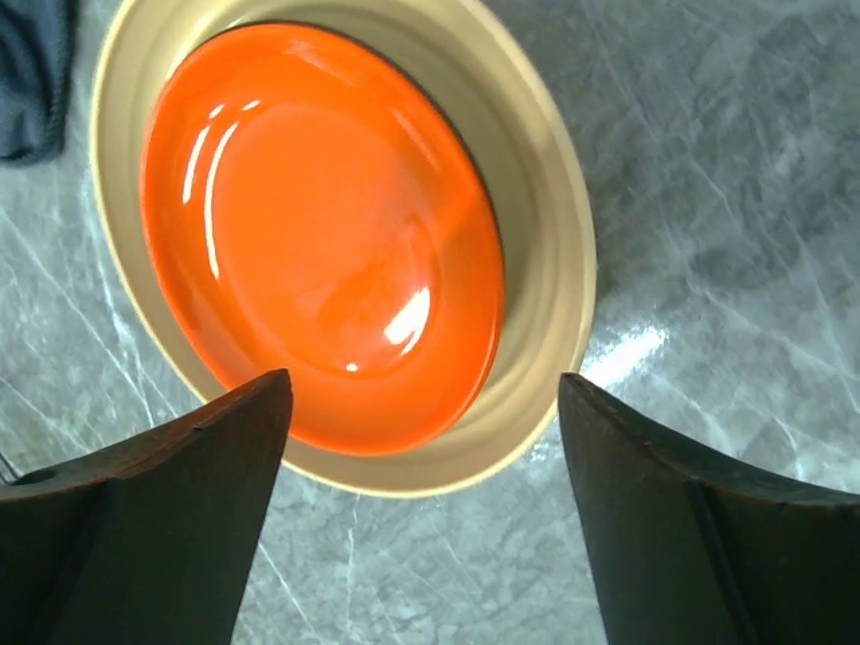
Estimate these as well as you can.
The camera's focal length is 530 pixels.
Input: How far off are the gripper fingertips from the tan-yellow plate located at (452, 46)?
(A) 0.047 meters (B) 0.204 meters (C) 0.098 meters
Output: (C) 0.098 meters
Input: Identify whether the orange plate located at (324, 238) is left or right of the gripper in the image.
(A) right (B) left
Output: (B) left
Input: How far does the TCP still need to travel forward to reach the level of the orange plate located at (324, 238)?
(A) 0.054 meters (B) 0.028 meters (C) 0.104 meters (D) 0.015 meters
Output: (A) 0.054 meters
